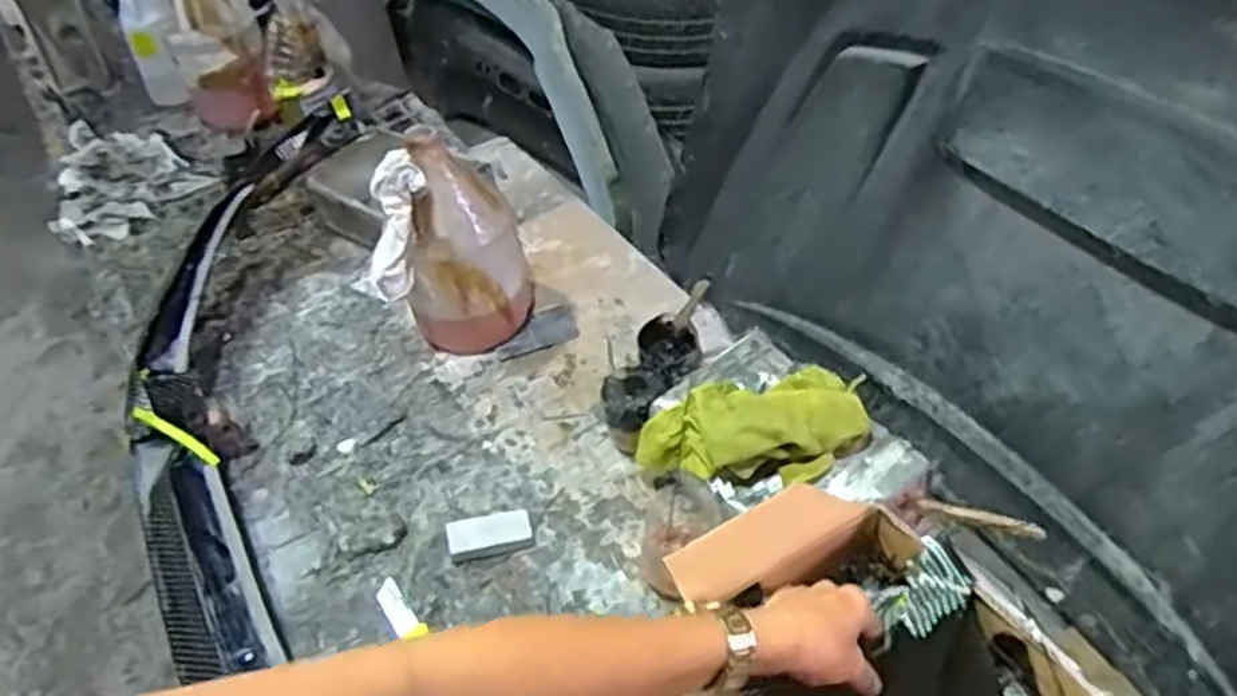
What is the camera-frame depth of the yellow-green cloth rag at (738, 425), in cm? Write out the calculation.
Edges: (634, 455), (869, 414)
True size parallel to the image plane ~ 23.5 cm
Size in pixels = sqrt((869 - 634)**2 + (455 - 414)**2) = 239 px
Focal length ~ 850 px
Distance from the camera = focal length * true size / size in pixels = 850 * 23.5 / 239 = 83.6 cm
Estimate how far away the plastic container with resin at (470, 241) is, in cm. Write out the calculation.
Edges: (432, 131), (435, 350)
True size parallel to the image plane ~ 27.0 cm
Size in pixels = sqrt((435 - 432)**2 + (350 - 131)**2) = 219 px
Distance from the camera = focal length * true size / size in pixels = 850 * 27.0 / 219 = 104.8 cm
